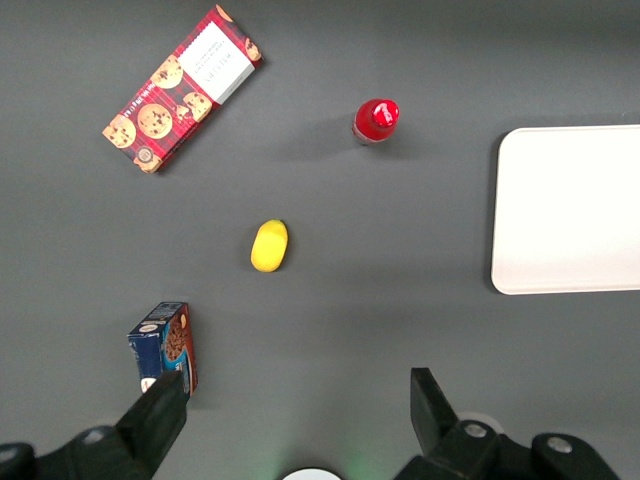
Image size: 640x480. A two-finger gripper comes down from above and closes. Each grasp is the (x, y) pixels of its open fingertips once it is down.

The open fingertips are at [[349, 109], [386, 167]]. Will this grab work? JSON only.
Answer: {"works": false, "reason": "slips"}

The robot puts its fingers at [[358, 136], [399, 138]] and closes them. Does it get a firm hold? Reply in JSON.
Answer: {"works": false, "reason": "slips"}

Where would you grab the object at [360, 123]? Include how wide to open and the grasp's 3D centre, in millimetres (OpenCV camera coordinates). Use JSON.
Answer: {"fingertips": [[363, 97], [396, 138]], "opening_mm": 59, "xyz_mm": [65, -144, 439]}

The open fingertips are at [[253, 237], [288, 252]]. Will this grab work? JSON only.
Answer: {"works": true}

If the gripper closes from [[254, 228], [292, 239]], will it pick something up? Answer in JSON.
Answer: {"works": true}

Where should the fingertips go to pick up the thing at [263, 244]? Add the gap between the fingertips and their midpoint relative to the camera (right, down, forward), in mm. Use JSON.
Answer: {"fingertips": [[250, 238], [291, 251]], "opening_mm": 67, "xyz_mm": [-81, 0, 604]}

